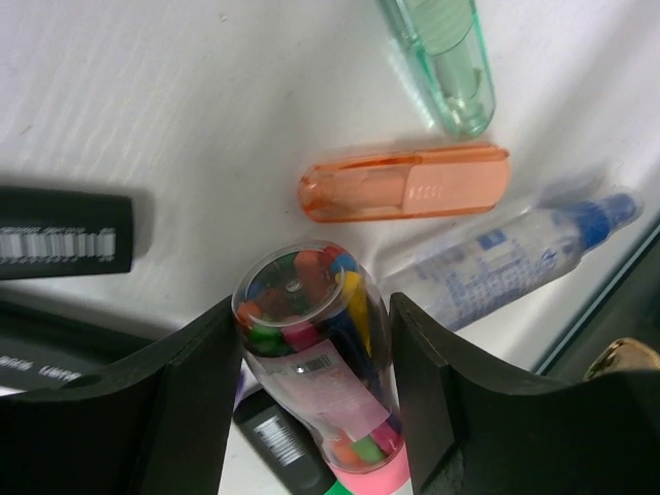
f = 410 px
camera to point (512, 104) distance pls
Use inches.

Roughly 6.2 in from the viewpoint.

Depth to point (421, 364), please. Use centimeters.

That's 9.5 cm.

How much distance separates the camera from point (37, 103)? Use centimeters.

Approximately 9.9 cm.

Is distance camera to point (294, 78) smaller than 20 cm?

Yes

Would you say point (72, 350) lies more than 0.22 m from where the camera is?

No

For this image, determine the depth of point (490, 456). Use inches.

I'd say 2.3 in.

